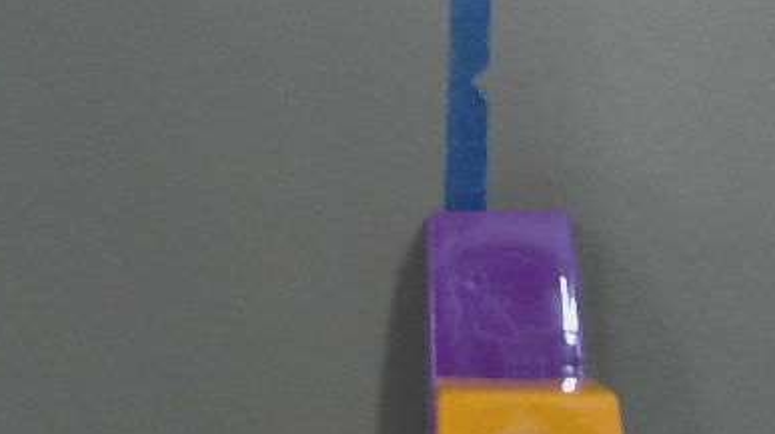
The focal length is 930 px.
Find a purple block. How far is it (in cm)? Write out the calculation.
Position in the image: (501, 267)
Opposite edges: (429, 296), (577, 296)
Span in the image = 577 - 429 = 148 px
Actual span: about 3.0 cm
Distance from the camera = focal length * actual span / span in the image = 930 * 3.0 / 148 = 18.9 cm
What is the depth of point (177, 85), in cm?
21.7
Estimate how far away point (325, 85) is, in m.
0.22
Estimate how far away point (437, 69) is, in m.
0.22
